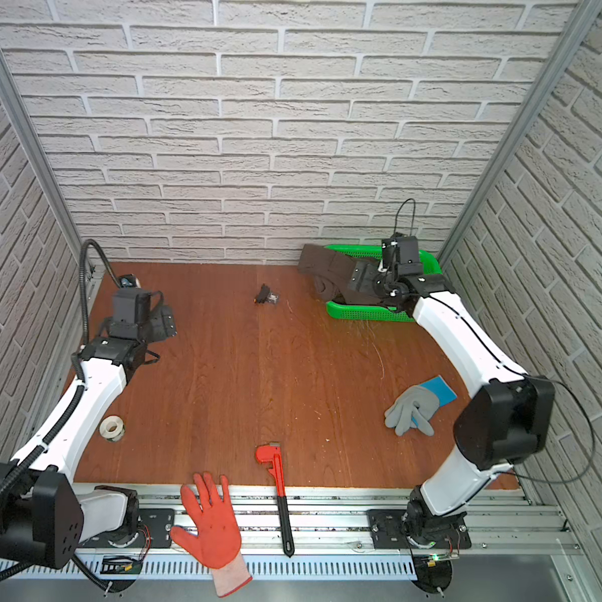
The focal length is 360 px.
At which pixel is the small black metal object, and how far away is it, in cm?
(264, 295), 114.7 cm
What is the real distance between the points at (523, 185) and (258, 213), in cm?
68.6
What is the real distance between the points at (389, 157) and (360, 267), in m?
0.377
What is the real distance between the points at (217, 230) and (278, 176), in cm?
26.3
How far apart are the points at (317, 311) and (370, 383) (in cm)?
27.2
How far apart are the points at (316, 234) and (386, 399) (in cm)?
54.7
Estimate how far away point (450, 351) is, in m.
0.557
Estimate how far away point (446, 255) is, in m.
1.206
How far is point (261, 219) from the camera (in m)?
1.136
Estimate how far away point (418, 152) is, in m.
0.974
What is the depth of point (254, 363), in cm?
101.4
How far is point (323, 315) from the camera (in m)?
1.123
